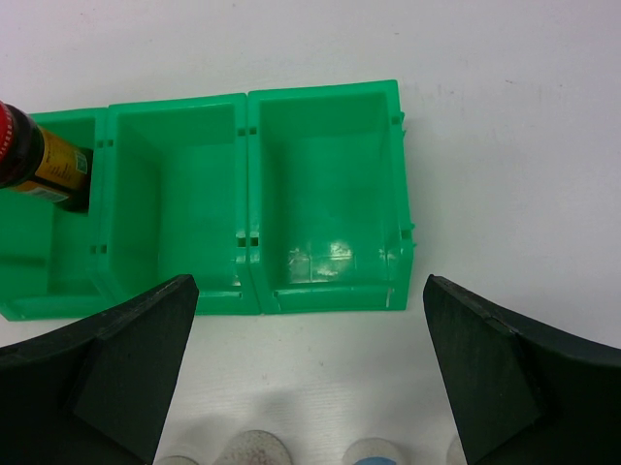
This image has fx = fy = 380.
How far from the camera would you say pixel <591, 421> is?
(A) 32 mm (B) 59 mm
(B)
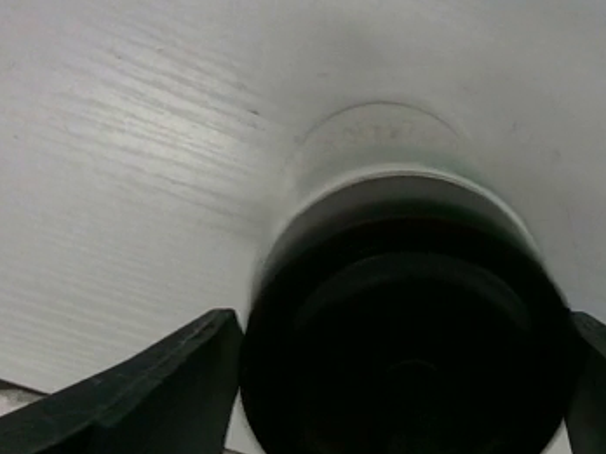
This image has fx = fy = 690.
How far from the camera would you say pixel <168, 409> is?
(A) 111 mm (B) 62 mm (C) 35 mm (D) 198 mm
(A)
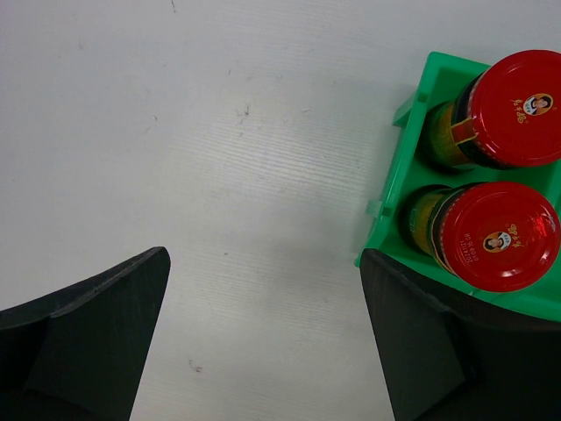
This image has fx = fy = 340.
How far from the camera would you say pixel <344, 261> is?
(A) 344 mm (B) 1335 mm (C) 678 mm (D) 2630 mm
(A)
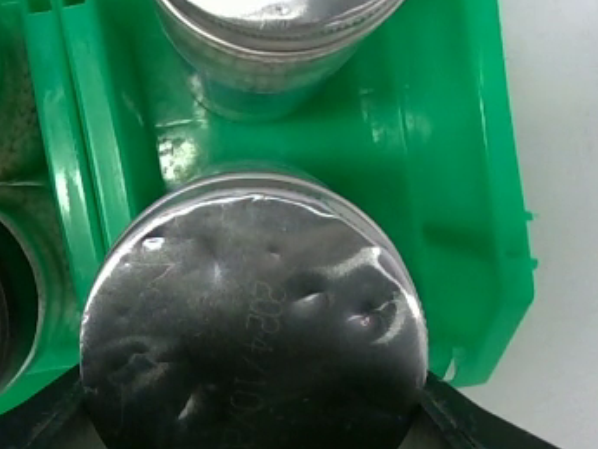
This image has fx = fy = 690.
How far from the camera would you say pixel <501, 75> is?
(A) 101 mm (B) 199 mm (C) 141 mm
(B)
